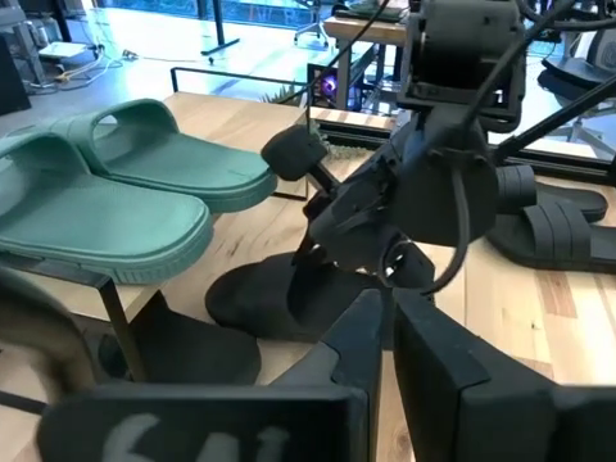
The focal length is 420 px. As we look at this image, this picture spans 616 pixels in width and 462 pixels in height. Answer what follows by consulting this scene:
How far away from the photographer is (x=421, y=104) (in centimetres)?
25.9

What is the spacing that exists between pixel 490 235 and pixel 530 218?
0.057 metres

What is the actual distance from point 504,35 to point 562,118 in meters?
0.535

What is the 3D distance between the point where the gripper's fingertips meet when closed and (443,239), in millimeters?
153

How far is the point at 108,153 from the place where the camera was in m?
0.404

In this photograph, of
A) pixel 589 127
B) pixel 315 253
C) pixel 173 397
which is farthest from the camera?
pixel 589 127

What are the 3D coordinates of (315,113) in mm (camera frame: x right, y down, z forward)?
(18, -268, 958)

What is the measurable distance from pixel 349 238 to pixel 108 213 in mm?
179

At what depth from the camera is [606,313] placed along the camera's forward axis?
1.515ft

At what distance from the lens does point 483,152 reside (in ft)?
0.731

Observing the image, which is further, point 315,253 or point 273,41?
point 273,41

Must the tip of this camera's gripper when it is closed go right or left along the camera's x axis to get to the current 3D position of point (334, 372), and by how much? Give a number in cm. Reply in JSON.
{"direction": "left", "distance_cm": 1.8}

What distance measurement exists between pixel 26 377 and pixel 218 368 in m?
0.185

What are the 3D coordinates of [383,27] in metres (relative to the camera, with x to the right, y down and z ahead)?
(0.351, -0.946, 1.908)

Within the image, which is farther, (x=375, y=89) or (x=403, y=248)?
(x=375, y=89)

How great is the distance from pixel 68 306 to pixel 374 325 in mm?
247

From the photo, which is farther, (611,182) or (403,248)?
(611,182)

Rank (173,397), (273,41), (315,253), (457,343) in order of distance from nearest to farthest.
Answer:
(173,397) → (457,343) → (315,253) → (273,41)

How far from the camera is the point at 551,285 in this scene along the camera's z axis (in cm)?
50.3

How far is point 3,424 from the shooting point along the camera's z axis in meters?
0.374

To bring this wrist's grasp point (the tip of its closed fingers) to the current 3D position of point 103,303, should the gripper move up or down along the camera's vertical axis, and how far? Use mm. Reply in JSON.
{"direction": "down", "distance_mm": 23}

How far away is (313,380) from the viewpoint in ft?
0.197

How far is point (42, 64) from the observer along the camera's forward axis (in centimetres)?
368.0

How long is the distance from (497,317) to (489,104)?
29.6 cm

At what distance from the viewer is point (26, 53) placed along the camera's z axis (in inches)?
133.51

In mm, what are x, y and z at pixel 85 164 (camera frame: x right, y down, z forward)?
(-181, -54, 360)

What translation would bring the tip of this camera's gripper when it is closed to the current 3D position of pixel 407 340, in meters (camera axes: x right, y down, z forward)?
(-0.002, 0.002, -0.025)
